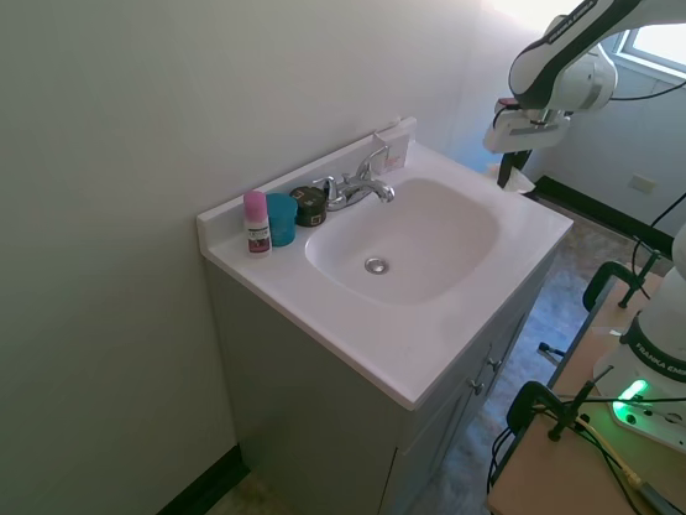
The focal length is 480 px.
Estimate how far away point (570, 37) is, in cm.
69.1
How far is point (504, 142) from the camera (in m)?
0.934
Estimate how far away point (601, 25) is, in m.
0.649
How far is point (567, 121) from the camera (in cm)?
98.1
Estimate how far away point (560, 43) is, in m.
0.706
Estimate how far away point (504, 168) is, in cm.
101.6
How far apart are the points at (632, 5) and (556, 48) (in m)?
0.115
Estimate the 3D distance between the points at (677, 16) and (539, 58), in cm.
18.6
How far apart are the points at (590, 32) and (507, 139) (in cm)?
28.2
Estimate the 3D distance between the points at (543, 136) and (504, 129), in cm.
12.2
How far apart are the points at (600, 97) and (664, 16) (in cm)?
17.7
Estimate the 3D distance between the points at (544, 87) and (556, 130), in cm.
26.2
